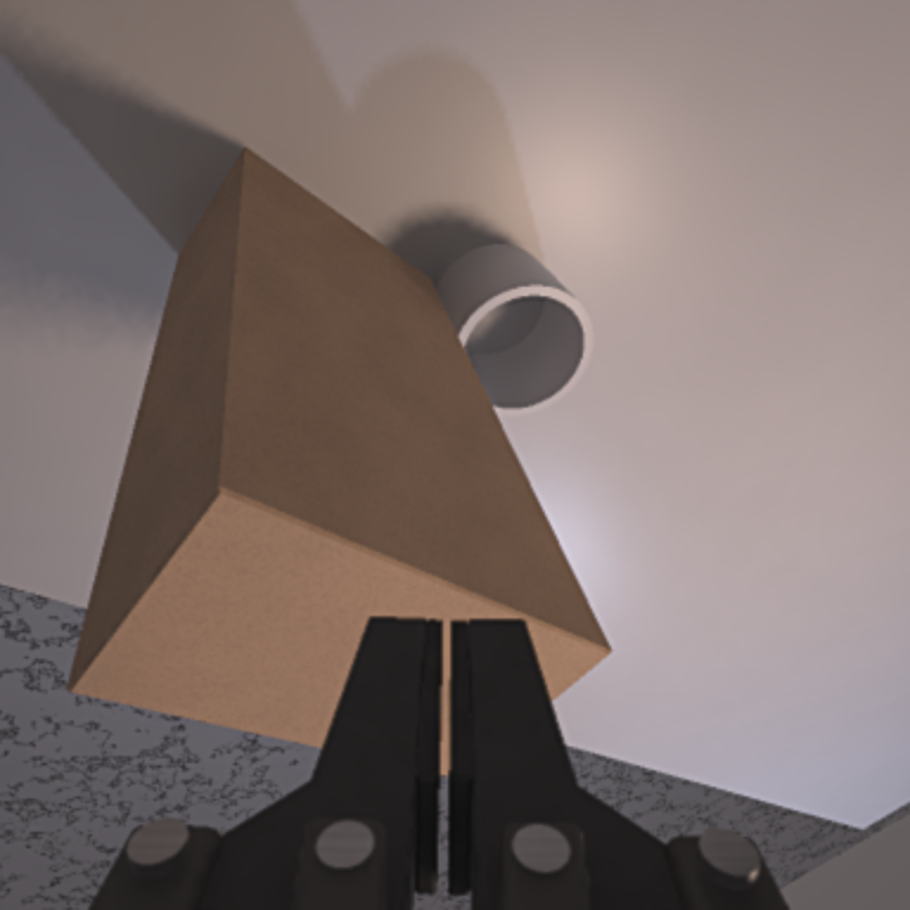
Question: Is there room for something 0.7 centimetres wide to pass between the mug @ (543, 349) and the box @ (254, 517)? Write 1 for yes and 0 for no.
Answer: 0

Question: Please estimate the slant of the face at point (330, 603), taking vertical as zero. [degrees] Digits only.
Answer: 90

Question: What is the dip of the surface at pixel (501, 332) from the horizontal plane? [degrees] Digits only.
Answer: 0

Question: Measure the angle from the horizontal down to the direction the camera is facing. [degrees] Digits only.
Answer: 51

